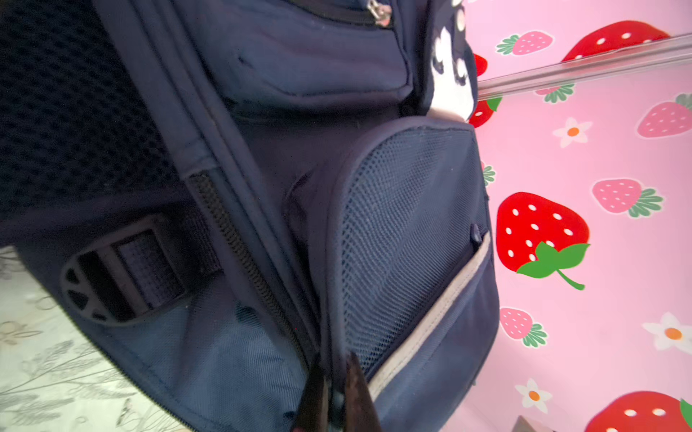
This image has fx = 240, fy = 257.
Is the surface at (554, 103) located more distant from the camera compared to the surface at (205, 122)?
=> yes
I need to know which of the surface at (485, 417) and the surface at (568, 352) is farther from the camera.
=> the surface at (485, 417)
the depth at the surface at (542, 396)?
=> approx. 530 mm
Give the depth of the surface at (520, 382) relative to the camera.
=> approx. 555 mm
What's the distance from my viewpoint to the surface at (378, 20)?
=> approx. 119 mm
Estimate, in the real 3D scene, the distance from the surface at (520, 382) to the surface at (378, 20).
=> approx. 734 mm
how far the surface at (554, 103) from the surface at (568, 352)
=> approx. 517 mm
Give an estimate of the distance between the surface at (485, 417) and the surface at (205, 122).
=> approx. 815 mm
